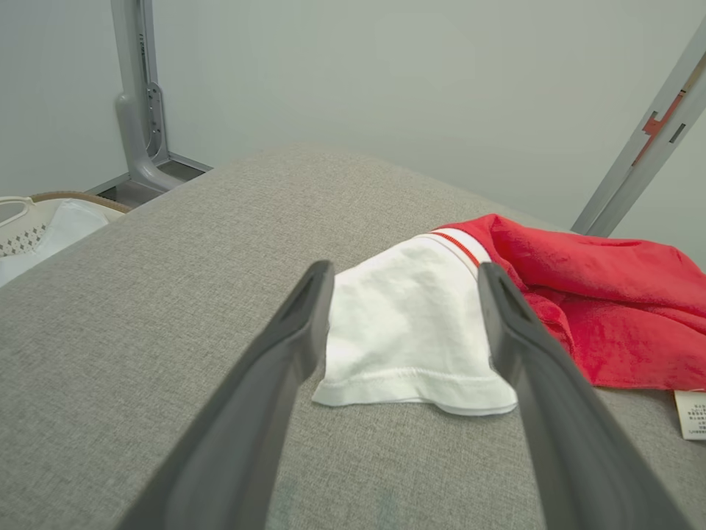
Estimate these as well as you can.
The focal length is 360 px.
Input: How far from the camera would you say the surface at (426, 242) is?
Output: approx. 20.2cm
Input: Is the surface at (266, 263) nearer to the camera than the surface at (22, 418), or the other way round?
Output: the surface at (22, 418)
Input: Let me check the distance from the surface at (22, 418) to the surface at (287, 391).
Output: approx. 18.1cm
